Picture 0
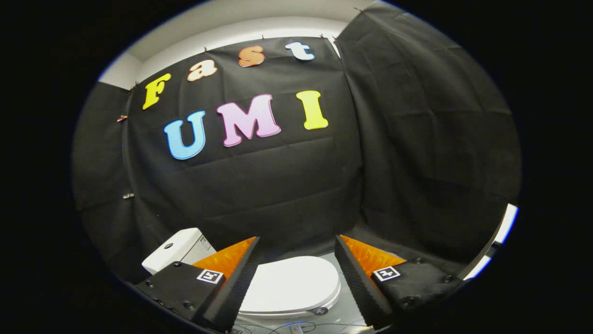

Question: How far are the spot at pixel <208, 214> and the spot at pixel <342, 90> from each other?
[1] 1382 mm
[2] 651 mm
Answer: 1

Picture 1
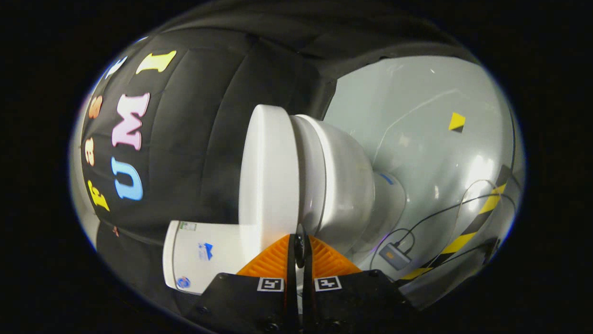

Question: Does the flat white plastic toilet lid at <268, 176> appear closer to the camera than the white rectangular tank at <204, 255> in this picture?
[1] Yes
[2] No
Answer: 1

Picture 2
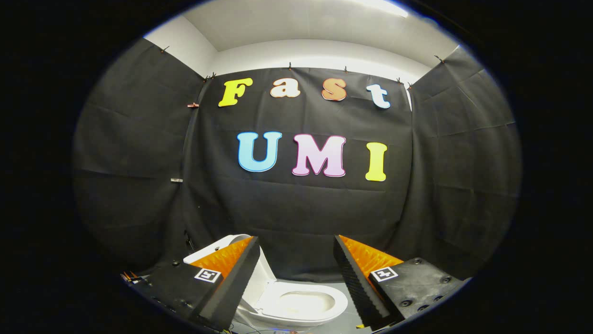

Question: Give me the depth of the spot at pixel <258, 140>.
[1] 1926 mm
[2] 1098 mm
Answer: 2

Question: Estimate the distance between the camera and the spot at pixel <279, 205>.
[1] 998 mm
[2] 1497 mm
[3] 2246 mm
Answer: 1

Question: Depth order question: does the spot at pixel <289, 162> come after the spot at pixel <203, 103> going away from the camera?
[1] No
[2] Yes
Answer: 1

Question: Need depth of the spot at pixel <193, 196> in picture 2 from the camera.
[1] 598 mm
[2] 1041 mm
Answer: 2

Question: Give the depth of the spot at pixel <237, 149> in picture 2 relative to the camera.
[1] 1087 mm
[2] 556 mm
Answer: 1

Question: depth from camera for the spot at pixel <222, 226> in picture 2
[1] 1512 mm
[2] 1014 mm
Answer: 2

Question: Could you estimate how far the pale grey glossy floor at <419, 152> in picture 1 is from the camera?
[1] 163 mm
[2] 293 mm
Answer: 2

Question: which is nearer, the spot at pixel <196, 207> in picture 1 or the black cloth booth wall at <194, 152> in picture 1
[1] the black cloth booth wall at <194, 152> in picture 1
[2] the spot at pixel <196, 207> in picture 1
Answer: 1

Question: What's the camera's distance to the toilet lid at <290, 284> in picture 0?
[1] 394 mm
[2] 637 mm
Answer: 1

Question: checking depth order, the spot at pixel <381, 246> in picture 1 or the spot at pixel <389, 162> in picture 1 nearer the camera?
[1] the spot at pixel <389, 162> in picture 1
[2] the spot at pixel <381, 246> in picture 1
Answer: 2

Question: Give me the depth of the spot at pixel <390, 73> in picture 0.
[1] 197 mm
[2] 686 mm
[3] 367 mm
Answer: 2

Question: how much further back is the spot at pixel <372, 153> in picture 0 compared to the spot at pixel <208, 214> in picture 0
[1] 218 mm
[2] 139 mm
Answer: 2

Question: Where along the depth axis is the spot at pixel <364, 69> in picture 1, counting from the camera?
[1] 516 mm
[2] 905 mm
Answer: 1

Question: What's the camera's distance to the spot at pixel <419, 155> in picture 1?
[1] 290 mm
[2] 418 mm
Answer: 1

